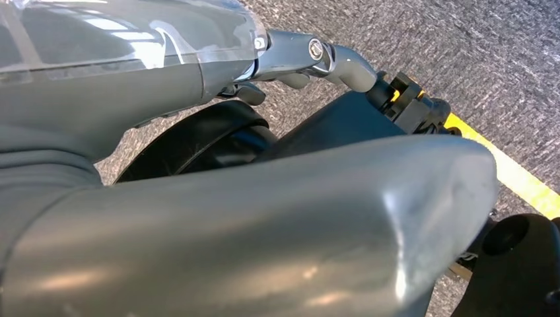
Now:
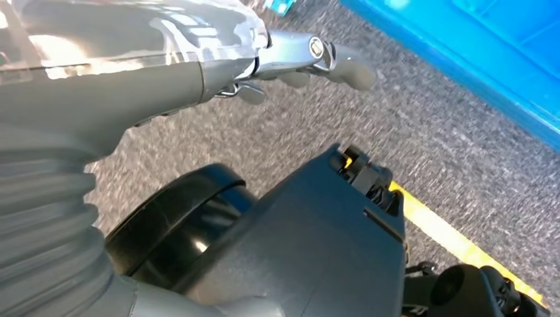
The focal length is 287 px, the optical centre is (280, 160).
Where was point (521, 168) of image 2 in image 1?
out of view
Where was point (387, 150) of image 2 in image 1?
[450, 78]
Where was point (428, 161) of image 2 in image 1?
[503, 90]
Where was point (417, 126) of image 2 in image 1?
[493, 47]
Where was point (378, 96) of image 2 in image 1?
[445, 12]
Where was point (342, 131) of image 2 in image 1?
[396, 56]
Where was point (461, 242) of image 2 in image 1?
[531, 184]
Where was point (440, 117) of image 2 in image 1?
[528, 34]
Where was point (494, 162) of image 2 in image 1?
out of view
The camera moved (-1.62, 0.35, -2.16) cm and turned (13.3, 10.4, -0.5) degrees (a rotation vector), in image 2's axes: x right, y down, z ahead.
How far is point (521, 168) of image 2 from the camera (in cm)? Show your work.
In image 1: out of view, so can't triangulate
Depth ≈ 59.9 cm
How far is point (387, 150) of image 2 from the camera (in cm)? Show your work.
In image 1: (450, 78)
Lens distortion: small
Without the rotation = (450, 78) rotated by (-13.3, -10.4, 0.5) degrees = (382, 152)
Shift in x = 382 - 387 = -5 px, too small to triangulate
Depth ≈ 63.5 cm
